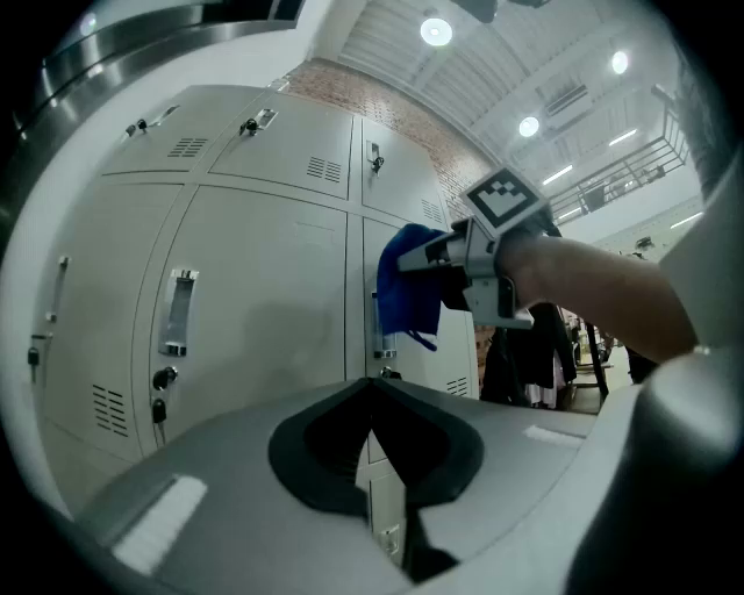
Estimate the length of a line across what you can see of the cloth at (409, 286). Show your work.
Physical span ≈ 8.8 cm
Edges: (377, 286), (442, 287)
Span in pixels = √((442 − 377)² + (287 − 286)²) = 65 px
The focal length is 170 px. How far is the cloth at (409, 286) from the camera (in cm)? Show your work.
Distance from the camera = focal length × physical span / span in pixels = 170 × 8.8 / 65 = 23.0 cm
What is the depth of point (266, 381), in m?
0.182
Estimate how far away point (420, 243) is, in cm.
23.1
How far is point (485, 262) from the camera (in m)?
0.144
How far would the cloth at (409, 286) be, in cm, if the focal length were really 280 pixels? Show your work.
Distance from the camera = focal length × physical span / span in pixels = 280 × 8.8 / 65 = 37.9 cm
